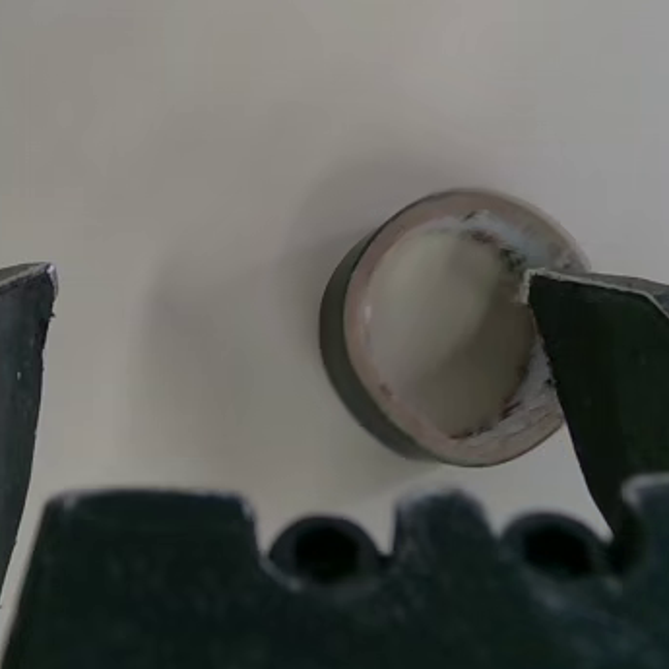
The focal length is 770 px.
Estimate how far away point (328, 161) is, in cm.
15.1
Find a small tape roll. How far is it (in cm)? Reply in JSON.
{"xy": [429, 344], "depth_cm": 14.3}
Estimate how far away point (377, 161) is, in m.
0.15
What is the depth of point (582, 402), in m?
0.09
